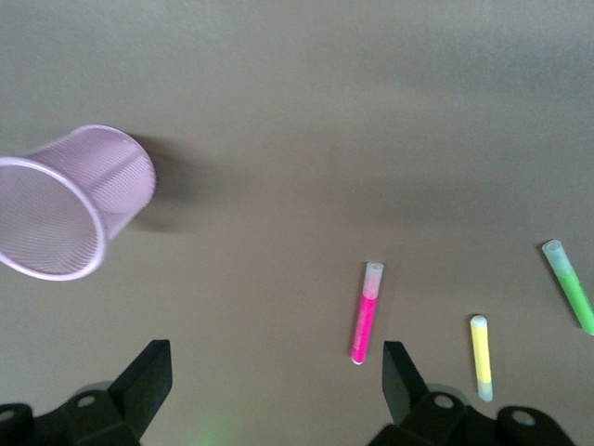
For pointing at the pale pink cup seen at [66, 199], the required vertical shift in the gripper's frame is up.
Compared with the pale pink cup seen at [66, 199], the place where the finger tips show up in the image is lower.
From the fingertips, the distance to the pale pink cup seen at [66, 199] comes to 25.5 cm.
